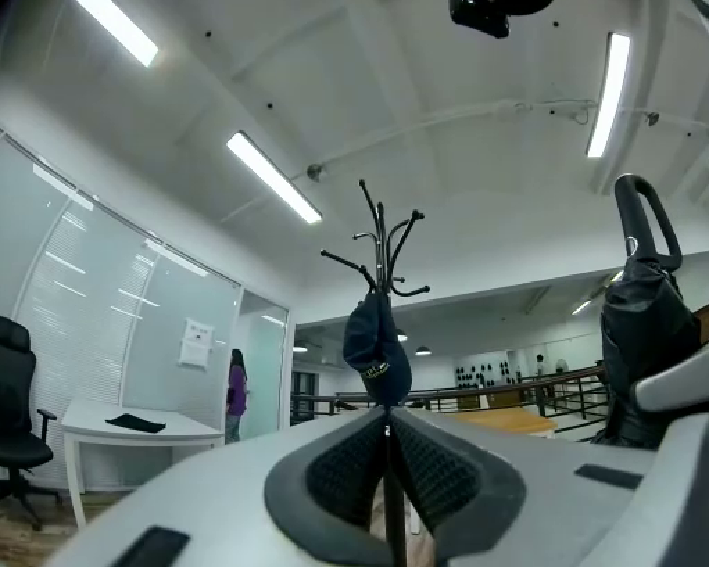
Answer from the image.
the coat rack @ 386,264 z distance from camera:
0.68 m
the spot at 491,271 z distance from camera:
2.51 m
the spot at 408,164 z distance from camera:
2.55 m
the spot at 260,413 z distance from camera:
2.89 m
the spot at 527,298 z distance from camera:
4.53 m
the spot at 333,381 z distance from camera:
6.53 m
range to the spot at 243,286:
2.90 m
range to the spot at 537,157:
2.04 m
